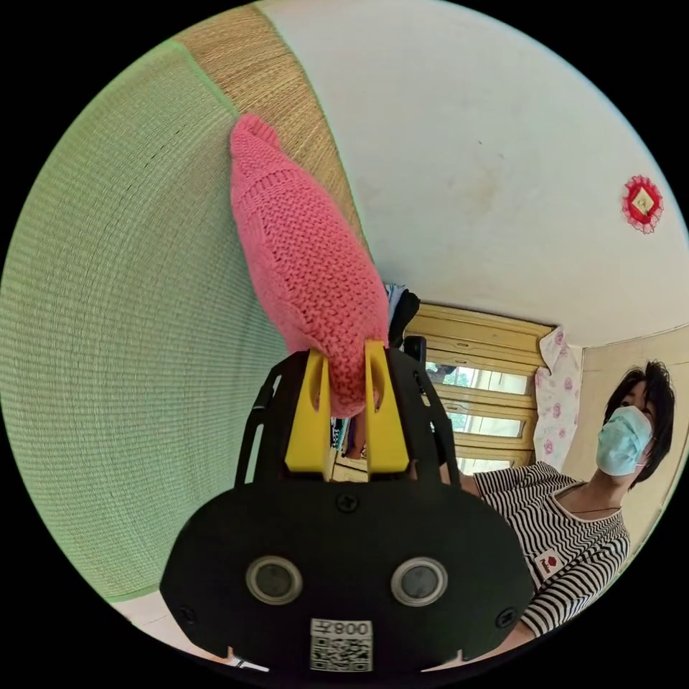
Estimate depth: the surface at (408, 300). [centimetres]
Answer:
It's roughly 109.0 centimetres from the lens.
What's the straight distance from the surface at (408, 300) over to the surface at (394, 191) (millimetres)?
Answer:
About 625 millimetres apart.
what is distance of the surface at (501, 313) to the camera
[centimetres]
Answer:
Estimated at 131.8 centimetres.
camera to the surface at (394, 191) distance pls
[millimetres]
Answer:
Looks like 548 millimetres.
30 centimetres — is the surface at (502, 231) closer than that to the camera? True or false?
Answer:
False.
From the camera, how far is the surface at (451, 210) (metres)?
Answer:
0.562 metres, roughly.
